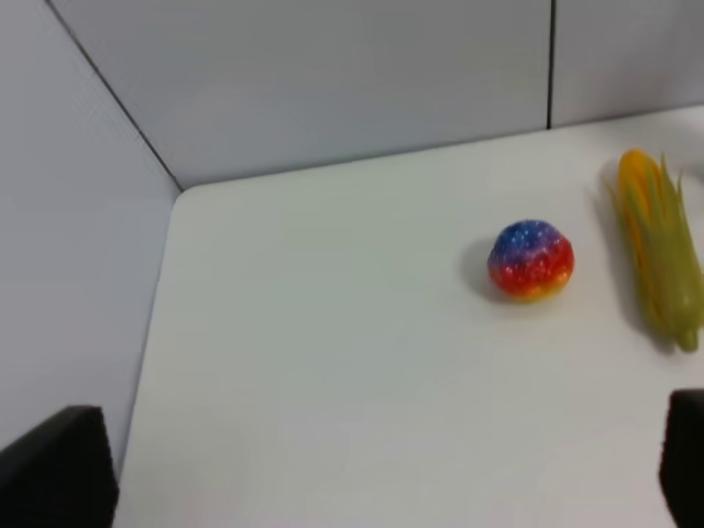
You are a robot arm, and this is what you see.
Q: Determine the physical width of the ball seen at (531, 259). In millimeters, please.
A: 65 mm
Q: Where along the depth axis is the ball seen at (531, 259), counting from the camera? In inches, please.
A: 20.6 in
